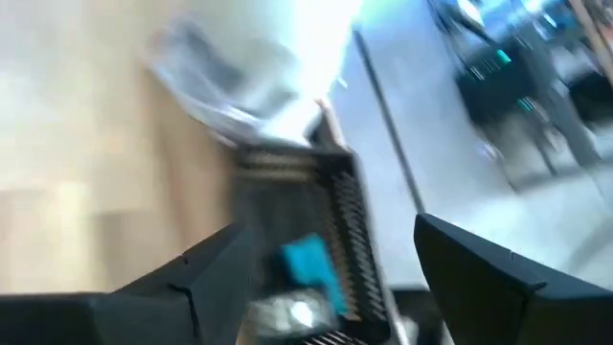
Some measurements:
1. Which is farther away in this picture, point (213, 327) or point (212, 130)?
point (212, 130)
2. Depth of the teal block located at (308, 264) from the viewer? [centimeters]
23.7
3. Find the depth of point (65, 244). [centimeters]
17.8
4. How far is point (383, 56) from where the picture was taken? [centimeters]
208.7
5. How far back from the lens is point (353, 146)? [centimeters]
163.3
6. From the camera, how far is point (173, 19)? [centimeters]
26.5
7. Could you estimate how far point (425, 53) is from the camera? [centimeters]
244.0
